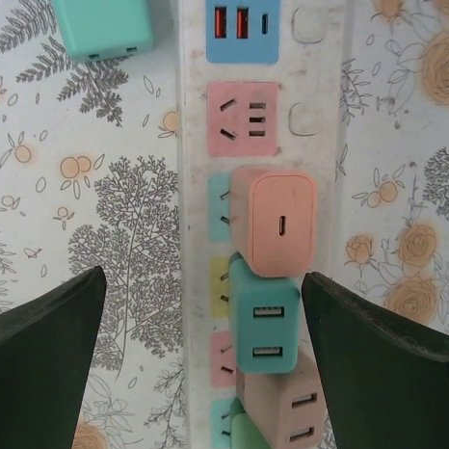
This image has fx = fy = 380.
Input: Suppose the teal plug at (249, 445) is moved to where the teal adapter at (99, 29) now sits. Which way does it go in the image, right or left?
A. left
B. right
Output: A.
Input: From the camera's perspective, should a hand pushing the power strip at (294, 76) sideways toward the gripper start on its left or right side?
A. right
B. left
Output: A.
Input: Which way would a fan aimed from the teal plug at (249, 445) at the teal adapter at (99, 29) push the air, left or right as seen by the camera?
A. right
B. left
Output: B.
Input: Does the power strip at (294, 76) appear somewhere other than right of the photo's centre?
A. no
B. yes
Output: A.
